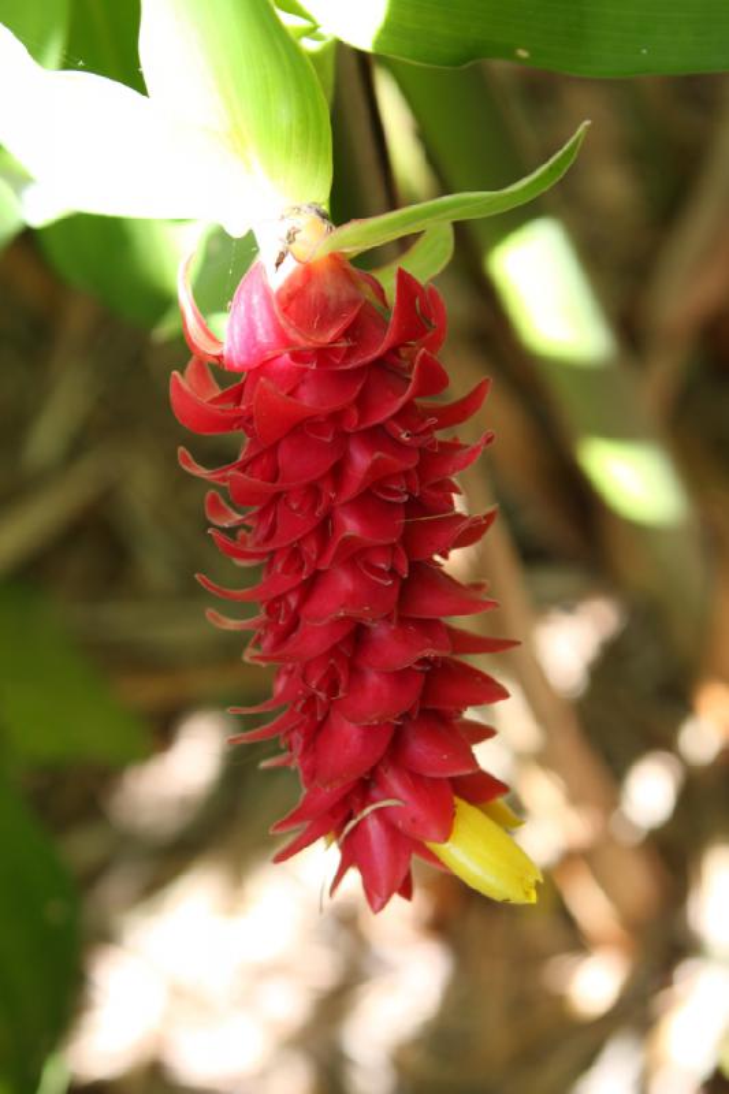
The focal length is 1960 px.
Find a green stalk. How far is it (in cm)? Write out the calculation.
Location: (566, 349)
Opposite edges: (435, 70), (694, 652)
Span in pixels = √((694 − 435)² + (652 − 70)²) = 637 px
True span ≈ 20.6 cm
Depth = focal length × true span ÷ span in pixels = 1960 × 20.6 ÷ 637 = 63.4 cm
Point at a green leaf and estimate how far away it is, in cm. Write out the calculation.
Location: (453, 207)
Opposite edges: (322, 250), (576, 155)
Span in pixels = √((576 − 322)² + (250 − 155)²) = 271 px
True span ≈ 5.4 cm
Depth = focal length × true span ÷ span in pixels = 1960 × 5.4 ÷ 271 = 39.1 cm
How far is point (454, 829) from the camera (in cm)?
42.5
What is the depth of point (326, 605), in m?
0.409
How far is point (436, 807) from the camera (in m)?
0.418
